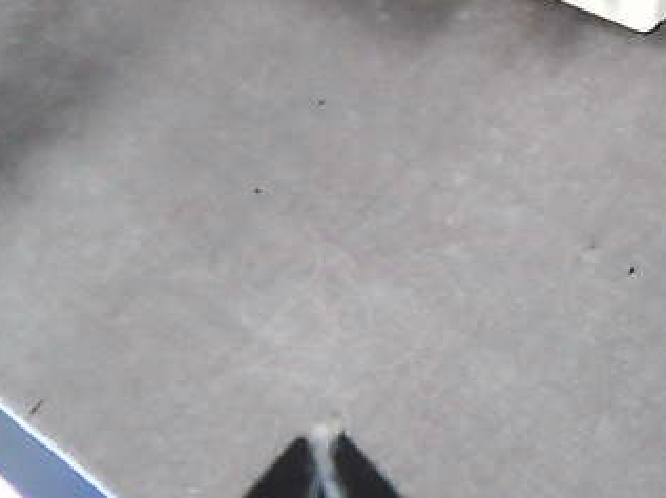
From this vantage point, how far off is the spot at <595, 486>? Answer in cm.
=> about 44.5 cm
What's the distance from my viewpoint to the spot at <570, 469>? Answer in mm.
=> about 451 mm
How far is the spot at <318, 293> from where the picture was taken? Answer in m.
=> about 0.526 m
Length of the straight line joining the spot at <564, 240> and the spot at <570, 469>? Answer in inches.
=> about 5.0 in
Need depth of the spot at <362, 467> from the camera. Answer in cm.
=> about 11.5 cm
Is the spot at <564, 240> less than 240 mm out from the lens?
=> no
